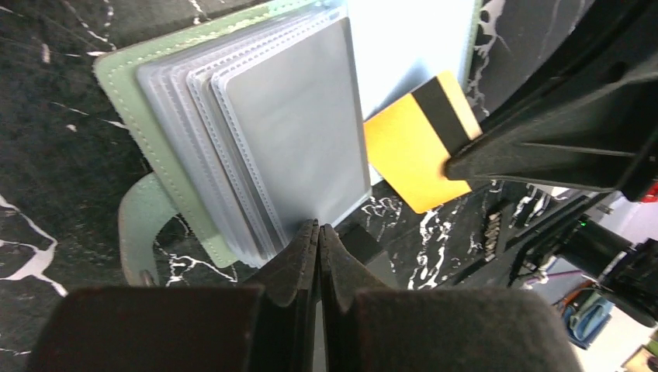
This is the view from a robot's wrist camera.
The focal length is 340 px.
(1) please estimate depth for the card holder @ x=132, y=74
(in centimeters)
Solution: 10.1 cm, roughly.
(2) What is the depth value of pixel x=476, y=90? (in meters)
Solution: 0.198 m, roughly.
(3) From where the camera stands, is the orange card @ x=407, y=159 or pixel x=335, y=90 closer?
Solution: Pixel x=335, y=90 sits closer.
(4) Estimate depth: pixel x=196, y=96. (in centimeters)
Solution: Roughly 10.0 cm.
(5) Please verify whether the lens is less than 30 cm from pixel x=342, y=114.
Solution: Yes
